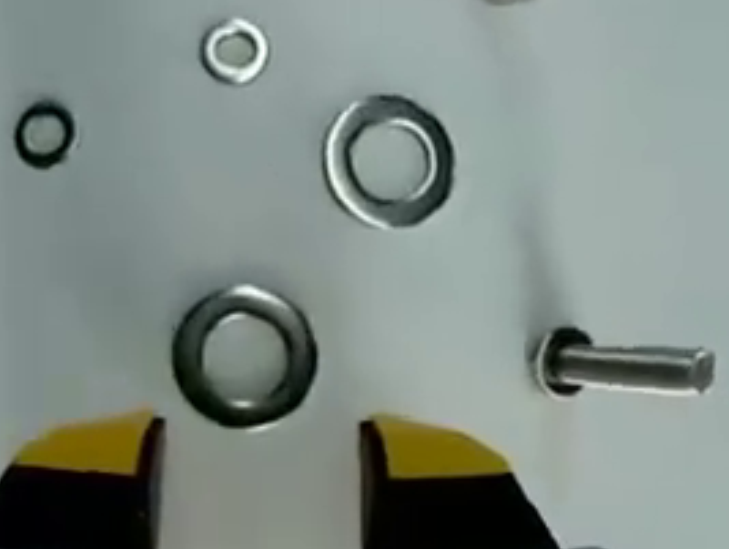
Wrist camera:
Q: How far off is the spot at pixel [465, 165] from whoever took this picture, in mm? Reply in plain English.
A: Seen from the camera, the spot at pixel [465, 165] lies at a depth of 155 millimeters.
Q: Which is nearer in depth, the spot at pixel [20, 69] or the spot at pixel [69, 454]? Reply in plain English.
A: Comparing the spot at pixel [20, 69] and the spot at pixel [69, 454], the smaller distance from the camera belongs to the spot at pixel [69, 454].
Q: Please tell me the depth of the spot at pixel [664, 340] as seen from the camera. In mm, please. Reply in plain English.
A: In camera coordinates, the spot at pixel [664, 340] has a depth of 165 millimeters.
